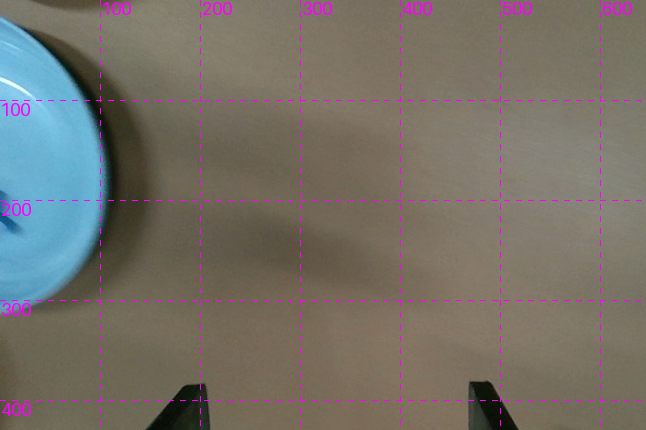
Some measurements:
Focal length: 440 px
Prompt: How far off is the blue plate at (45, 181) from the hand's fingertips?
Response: 0.262 meters

